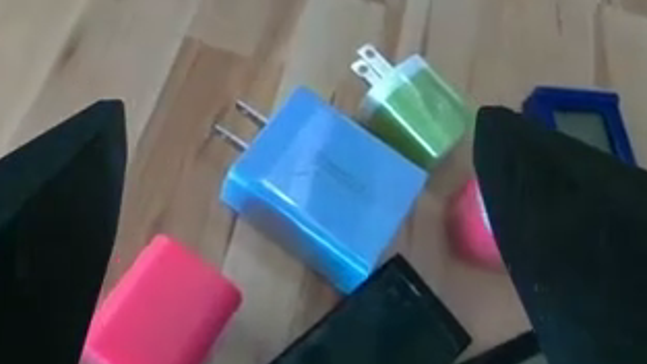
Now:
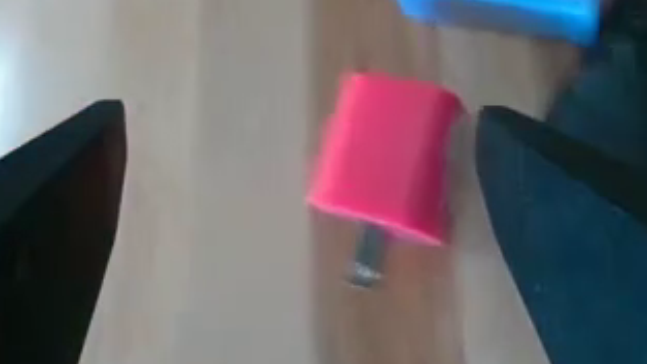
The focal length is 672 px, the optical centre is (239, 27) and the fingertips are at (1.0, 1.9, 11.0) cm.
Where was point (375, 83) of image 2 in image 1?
[180, 255]
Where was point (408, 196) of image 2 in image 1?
out of view
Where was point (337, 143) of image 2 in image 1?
[124, 293]
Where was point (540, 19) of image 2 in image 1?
[324, 258]
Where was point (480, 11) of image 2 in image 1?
[282, 227]
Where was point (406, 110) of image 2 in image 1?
[195, 289]
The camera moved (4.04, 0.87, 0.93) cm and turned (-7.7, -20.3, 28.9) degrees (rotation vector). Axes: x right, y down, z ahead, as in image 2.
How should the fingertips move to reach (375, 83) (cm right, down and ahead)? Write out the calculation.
Same point in image 1: (180, 255)
Lens distortion: small
Corrected for the turn = (180, 255) rotated by (7.7, 20.3, -28.9) degrees = (511, 111)
Disparity in x = 511 - 375 = 136 px
Pixels from centre = 511 - 239 = 272 px
Depth = (focal length * move right - pixels from centre * move ahead) / disparity = (672 * 4.04 - 272 * 0.93) / 136 = (2714.88 - 252.96) / 136 = 2461.92 / 136 = 18.1 cm
Right of the camera = (x - centre x) * depth / focal length = (375 - 239) * 18.1 / 672 = 3.7 cm
Down from the camera = (y - centre y) * depth / focal length = (83 - 27) * 18.1 / 672 = 1.5 cm
Offset = (right, down, depth) - fingertips = (3.7, 1.5, 18.1) - (1.0, 1.9, 11.0) = (2.7, -0.4, 7.1) cm
Would closing now pinch that exact spot? no
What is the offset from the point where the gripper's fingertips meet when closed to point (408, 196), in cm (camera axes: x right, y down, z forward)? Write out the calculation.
Same point in image 1: out of view, so can't triangulate
Estimated depth ~ 16.8 cm
Right of the camera = (x - centre x) * depth / focal length = (408 - 239) * 16.8 / 672 = 4.2 cm
Down from the camera = (y - centre y) * depth / focal length = (196 - 27) * 16.8 / 672 = 4.2 cm
Offset = (right, down, depth) - fingertips = (4.2, 4.2, 16.8) - (1.0, 1.9, 11.0) = (3.2, 2.3, 5.8) cm
Would closing now pinch that exact spot? no
